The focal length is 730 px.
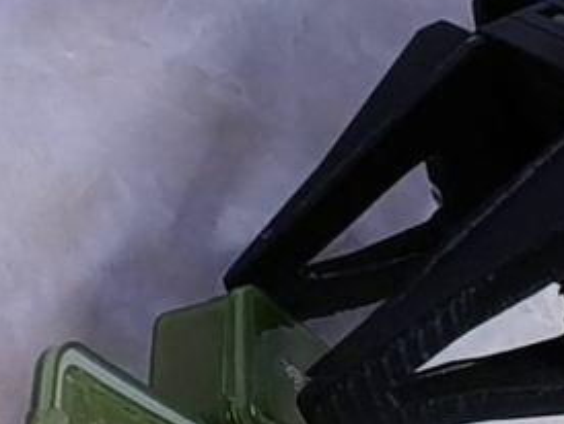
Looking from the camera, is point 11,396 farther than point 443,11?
No

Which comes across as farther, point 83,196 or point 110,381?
point 83,196

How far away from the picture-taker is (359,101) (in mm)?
244

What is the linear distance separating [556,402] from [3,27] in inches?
6.42

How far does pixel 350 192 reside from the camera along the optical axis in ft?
0.526

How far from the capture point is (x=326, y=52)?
0.249 metres

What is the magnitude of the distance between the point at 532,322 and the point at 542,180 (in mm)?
127

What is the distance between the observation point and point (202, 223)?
0.186 meters

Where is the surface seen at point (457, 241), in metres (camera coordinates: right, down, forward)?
(0.029, 0.005, 0.119)

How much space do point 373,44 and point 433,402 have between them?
174 mm

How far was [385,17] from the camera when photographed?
281 millimetres

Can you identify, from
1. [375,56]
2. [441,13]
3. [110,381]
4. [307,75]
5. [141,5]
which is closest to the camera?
[110,381]

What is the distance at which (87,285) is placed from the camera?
0.160 meters

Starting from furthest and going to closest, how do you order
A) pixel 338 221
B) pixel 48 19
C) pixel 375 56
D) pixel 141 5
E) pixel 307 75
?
pixel 375 56, pixel 307 75, pixel 141 5, pixel 48 19, pixel 338 221

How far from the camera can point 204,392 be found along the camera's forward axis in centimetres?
12.5

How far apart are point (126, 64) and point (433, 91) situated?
90 mm

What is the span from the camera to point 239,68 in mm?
223

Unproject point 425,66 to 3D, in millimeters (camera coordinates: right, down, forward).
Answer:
(32, -33, 159)

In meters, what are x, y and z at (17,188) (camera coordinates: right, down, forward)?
(-0.062, -0.005, 0.164)

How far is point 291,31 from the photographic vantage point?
0.806ft

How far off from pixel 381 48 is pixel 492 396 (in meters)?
0.171
